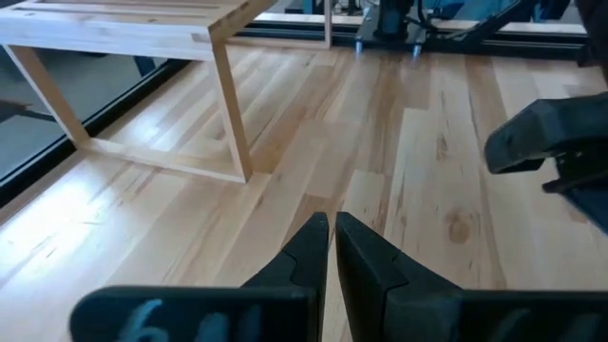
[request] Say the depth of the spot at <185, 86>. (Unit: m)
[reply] The depth is 0.524 m.
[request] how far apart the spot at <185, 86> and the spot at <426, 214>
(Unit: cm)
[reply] Around 43.6 cm.
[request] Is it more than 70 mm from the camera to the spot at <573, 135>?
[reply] yes
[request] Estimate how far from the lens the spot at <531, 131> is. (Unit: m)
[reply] 0.126 m or so.
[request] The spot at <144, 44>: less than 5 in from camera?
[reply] no
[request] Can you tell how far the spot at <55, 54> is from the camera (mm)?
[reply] That's 3033 mm.
